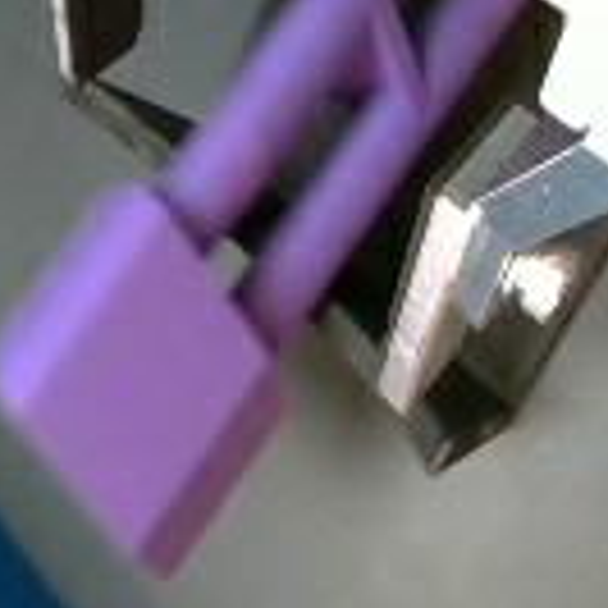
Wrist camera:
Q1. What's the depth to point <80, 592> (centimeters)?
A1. 27.6cm

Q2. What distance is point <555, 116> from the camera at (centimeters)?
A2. 10.6cm

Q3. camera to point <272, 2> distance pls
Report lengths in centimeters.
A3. 23.7cm

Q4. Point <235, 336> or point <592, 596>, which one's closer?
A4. point <235, 336>

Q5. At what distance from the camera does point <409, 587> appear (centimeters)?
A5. 22.2cm

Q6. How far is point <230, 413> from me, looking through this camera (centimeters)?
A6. 14.3cm

